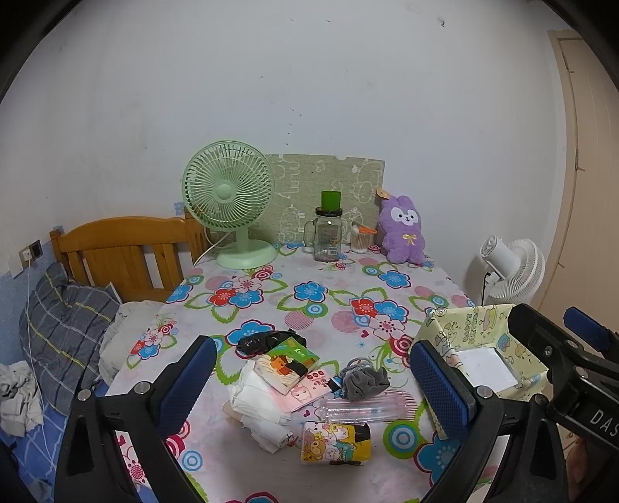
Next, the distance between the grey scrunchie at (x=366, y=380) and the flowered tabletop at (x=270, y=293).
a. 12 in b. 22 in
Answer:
a
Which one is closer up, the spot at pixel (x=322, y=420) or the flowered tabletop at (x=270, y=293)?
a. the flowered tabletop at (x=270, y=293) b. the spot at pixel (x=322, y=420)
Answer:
b
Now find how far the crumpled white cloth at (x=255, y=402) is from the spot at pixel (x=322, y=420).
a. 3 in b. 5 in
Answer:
a
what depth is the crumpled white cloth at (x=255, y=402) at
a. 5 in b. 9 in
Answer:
b
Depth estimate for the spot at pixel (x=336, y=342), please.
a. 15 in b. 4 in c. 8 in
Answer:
a
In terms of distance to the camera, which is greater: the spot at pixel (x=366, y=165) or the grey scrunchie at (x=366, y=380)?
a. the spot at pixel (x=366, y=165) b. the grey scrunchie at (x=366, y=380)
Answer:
a
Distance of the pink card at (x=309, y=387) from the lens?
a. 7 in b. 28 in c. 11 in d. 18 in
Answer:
c
